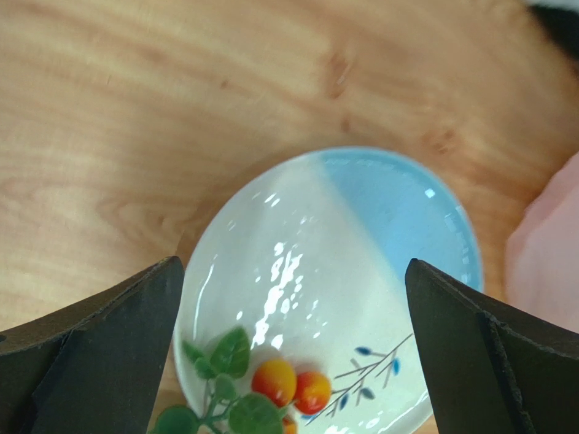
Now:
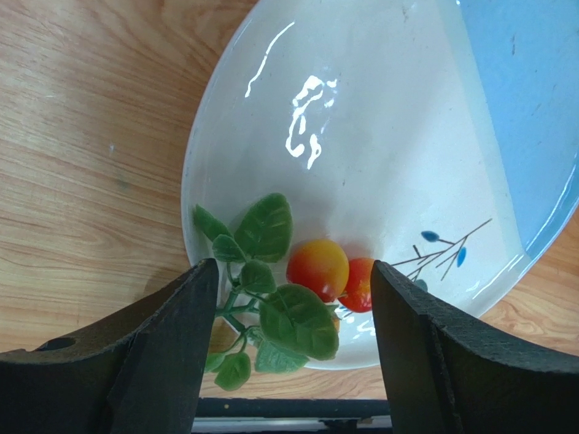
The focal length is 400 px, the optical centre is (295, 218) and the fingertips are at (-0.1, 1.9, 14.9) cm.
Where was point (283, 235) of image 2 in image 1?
[245, 357]
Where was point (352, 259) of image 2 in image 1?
[300, 373]
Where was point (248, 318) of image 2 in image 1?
[223, 425]
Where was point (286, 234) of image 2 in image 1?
[247, 356]
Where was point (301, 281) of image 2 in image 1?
[260, 390]
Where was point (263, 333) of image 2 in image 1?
[233, 432]
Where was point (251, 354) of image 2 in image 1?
out of view
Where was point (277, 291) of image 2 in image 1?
[241, 400]
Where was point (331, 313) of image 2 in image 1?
[282, 415]
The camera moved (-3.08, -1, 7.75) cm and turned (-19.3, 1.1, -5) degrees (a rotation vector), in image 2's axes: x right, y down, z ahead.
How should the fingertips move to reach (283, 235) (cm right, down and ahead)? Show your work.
In image 1: (245, 357)
Lens distortion: small
Without the rotation = (245, 357) rotated by (19.3, -1.1, 5) degrees = (234, 212)
Disparity in x = 234 - 283 = -49 px
Pixels from centre = 234 - 295 = -61 px
Depth = (focal length × move right - pixels from centre × move ahead) / disparity = (400 × (-3.08) - (-61) × 7.75) / (-49) = (-1232 - (-472.75)) / (-49) = -759.25 / (-49) = 15.5 cm
Right of the camera = (x - centre x) × depth / focal length = (283 - 295) × 15.5 / 400 = -0.5 cm
Down from the camera = (y - centre y) × depth / focal length = (235 - 218) × 15.5 / 400 = 0.7 cm
Offset = (right, down, depth) - fingertips = (-0.5, 0.7, 15.5) - (-0.1, 1.9, 14.9) = (-0.4, -1.2, 0.6) cm
Between the fingers? maybe
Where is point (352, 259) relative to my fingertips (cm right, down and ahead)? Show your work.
In image 1: (300, 373)
Lens distortion: small
Without the rotation = (300, 373) rotated by (19.3, -1.1, 5) degrees = (285, 231)
Disparity in x = 285 - 352 = -67 px
Pixels from centre = 285 - 295 = -10 px
Depth = (focal length × move right - pixels from centre × move ahead) / disparity = (400 × (-3.08) - (-10) × 7.75) / (-67) = (-1232 - (-77.5)) / (-67) = -1154.5 / (-67) = 17.2 cm
Right of the camera = (x - centre x) × depth / focal length = (352 - 295) × 17.2 / 400 = 2.5 cm
Down from the camera = (y - centre y) × depth / focal length = (259 - 218) × 17.2 / 400 = 1.8 cm
Offset = (right, down, depth) - fingertips = (2.5, 1.8, 17.2) - (-0.1, 1.9, 14.9) = (2.6, -0.1, 2.3) cm
Between the fingers? no
